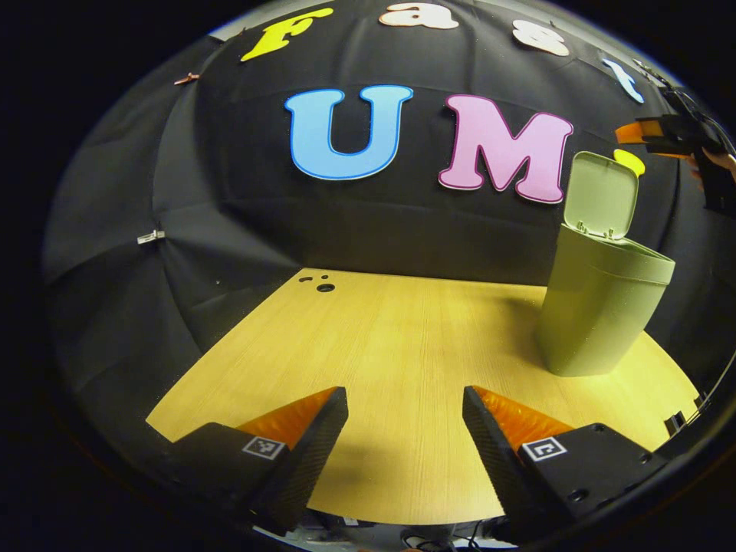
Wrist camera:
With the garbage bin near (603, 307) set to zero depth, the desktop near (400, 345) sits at 231 mm.
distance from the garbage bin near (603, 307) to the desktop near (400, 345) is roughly 391 mm
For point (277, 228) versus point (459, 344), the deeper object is point (277, 228).
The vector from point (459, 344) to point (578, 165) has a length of 500 mm.
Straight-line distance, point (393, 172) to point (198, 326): 829 mm.
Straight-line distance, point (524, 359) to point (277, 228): 777 mm.
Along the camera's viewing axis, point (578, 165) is 302 mm out.
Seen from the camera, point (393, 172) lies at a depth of 573 mm.
